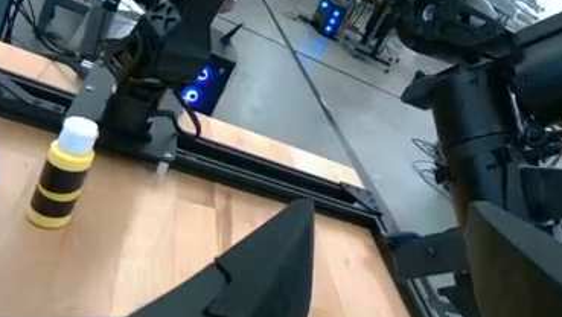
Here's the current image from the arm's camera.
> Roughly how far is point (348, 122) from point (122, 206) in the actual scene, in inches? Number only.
137.0
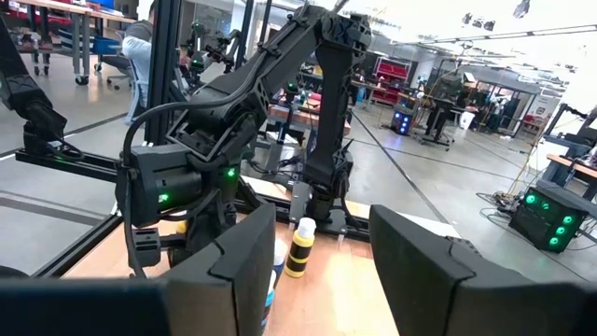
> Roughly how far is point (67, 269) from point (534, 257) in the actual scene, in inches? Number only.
132.8
